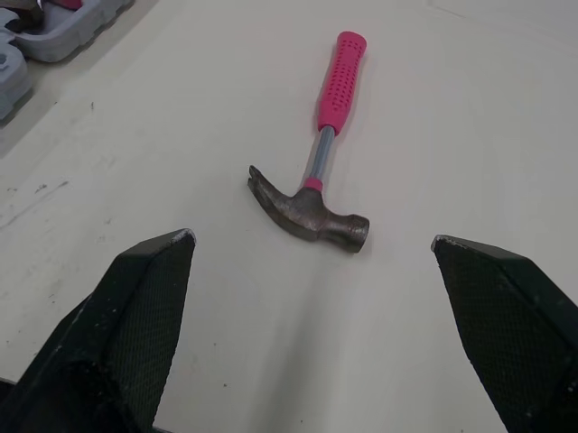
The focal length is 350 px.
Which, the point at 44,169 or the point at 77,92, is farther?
the point at 77,92

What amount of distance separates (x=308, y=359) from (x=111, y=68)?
21.3 centimetres

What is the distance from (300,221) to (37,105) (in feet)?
0.55

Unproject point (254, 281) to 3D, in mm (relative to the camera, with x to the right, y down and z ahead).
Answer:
(-18, 31, 177)

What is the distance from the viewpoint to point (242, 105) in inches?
9.02

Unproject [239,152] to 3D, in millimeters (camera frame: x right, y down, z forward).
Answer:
(-30, -41, 212)

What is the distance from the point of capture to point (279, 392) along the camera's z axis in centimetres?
15.6

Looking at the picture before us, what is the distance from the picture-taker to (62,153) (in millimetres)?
193

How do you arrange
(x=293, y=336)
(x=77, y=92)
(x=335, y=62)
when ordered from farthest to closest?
(x=335, y=62) > (x=77, y=92) > (x=293, y=336)

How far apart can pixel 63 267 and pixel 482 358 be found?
0.18 meters

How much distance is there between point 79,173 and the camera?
18.9cm

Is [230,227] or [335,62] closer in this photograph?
[230,227]

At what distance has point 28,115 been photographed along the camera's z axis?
199mm

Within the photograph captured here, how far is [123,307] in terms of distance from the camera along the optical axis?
2.42 inches

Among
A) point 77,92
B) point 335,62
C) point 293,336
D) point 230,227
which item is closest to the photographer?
point 293,336

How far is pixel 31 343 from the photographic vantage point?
151 millimetres

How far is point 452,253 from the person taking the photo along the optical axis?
92mm

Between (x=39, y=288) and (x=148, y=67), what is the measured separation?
0.496 ft

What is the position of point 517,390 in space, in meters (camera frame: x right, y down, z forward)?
(0.044, 0.033, 0.068)

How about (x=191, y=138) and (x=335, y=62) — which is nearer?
(x=191, y=138)

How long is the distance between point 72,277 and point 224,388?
0.290ft

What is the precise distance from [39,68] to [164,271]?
0.21 metres

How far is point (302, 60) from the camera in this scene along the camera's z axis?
257mm
